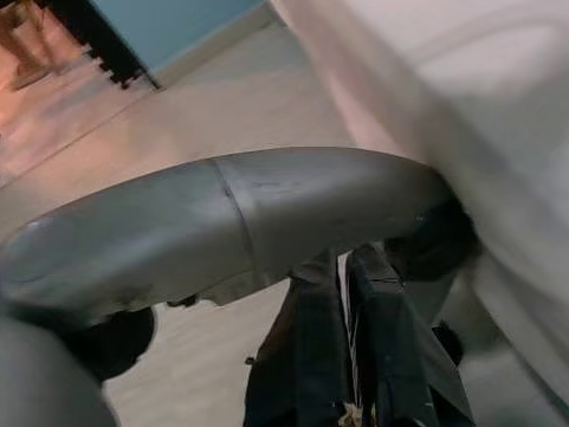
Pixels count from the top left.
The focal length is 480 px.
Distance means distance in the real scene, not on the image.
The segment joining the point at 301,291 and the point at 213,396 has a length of 0.934 m.
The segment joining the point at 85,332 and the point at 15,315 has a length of 0.040 m.
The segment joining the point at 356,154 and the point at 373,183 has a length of 0.026 m.
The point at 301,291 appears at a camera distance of 0.084 m.
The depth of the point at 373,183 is 0.329 m.
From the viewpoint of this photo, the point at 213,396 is 0.941 m away.
